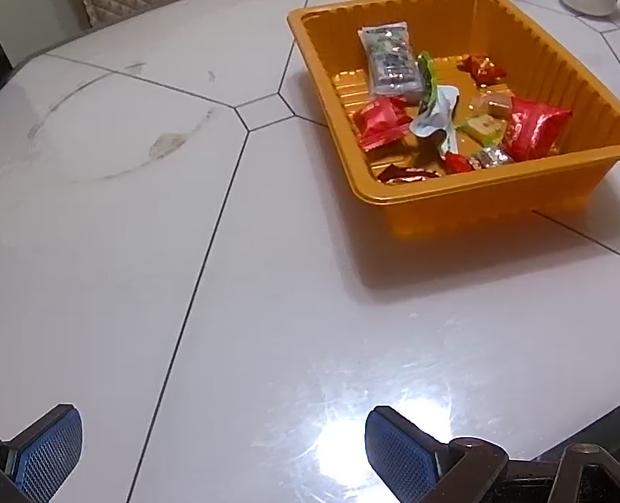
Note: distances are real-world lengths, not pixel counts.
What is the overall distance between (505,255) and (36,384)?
0.327 m

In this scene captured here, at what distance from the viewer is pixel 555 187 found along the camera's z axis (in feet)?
1.104

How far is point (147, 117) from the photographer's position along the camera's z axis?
1.654 feet

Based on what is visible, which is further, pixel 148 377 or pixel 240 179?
pixel 240 179

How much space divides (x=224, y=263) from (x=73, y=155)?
0.229m

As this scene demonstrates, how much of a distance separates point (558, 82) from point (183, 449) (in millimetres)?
389

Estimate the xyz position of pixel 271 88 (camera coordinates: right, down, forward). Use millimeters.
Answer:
(-34, -160, 507)

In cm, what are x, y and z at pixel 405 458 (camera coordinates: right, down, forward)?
(2.2, 4.4, 10.9)

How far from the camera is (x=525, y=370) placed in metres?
0.289

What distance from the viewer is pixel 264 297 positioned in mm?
344

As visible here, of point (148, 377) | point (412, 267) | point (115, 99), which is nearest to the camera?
point (148, 377)

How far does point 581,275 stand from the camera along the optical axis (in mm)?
327

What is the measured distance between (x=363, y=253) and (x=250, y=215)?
0.091m

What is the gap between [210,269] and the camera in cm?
36.5

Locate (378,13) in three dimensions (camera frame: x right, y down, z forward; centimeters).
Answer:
(7.1, -22.6, 47.3)

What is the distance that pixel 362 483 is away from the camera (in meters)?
0.260

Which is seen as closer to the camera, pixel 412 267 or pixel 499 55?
pixel 412 267

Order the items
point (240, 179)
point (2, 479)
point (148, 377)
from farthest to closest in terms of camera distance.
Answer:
1. point (240, 179)
2. point (148, 377)
3. point (2, 479)

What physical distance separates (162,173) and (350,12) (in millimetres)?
231

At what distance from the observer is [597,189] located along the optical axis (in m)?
0.374

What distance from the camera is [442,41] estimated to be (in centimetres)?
49.6

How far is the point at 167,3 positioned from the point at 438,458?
77.5 centimetres

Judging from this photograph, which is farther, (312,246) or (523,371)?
(312,246)
